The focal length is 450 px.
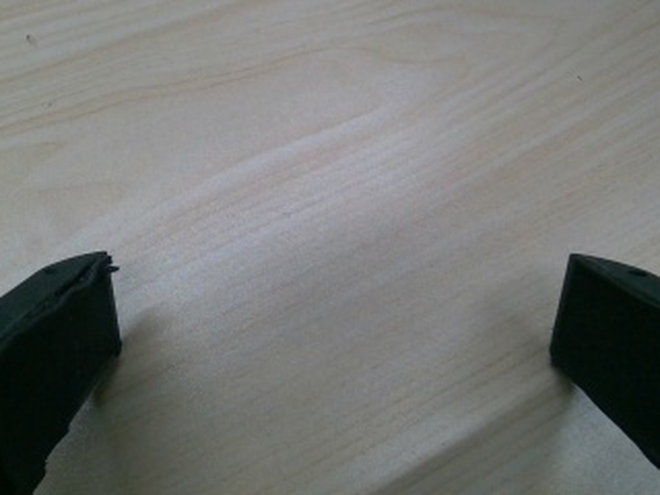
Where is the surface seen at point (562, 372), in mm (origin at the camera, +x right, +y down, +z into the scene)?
(50, 27, 100)

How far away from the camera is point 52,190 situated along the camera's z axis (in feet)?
0.36

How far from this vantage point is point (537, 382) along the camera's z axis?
9.9 centimetres

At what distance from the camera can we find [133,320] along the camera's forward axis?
97 mm

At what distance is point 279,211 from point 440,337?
4.8 cm

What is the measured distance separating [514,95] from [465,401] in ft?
0.29

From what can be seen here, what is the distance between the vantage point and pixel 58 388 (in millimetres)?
66

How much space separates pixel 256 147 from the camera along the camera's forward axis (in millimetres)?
119

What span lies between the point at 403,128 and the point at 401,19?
0.148 feet

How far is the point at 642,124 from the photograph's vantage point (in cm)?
13.3

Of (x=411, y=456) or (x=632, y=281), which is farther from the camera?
(x=411, y=456)

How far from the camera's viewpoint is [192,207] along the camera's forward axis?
4.33 inches

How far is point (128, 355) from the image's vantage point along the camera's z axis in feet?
0.31

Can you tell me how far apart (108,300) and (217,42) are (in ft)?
0.30

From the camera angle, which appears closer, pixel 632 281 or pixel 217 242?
pixel 632 281

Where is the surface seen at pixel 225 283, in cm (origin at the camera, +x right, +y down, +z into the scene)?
(-2.4, 0.8, 10.2)

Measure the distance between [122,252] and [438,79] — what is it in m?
0.10

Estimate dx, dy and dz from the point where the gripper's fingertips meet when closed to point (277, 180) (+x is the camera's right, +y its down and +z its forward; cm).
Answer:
(-1.5, -2.4, 0.2)

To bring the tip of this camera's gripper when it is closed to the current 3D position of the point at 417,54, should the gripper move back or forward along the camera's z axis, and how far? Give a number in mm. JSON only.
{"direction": "forward", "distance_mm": 26}

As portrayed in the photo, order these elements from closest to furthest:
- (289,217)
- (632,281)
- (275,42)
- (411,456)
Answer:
1. (632,281)
2. (411,456)
3. (289,217)
4. (275,42)

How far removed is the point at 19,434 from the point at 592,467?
0.10m

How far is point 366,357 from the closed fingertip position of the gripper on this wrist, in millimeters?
24

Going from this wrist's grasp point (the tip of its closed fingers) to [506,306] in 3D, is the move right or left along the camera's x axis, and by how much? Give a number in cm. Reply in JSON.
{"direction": "right", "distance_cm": 3.9}

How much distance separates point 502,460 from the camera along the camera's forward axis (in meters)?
0.09

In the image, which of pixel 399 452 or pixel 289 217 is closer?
pixel 399 452

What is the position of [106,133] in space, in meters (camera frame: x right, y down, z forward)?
(-0.062, -0.032, 0.118)

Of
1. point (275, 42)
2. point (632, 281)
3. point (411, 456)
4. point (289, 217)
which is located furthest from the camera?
point (275, 42)
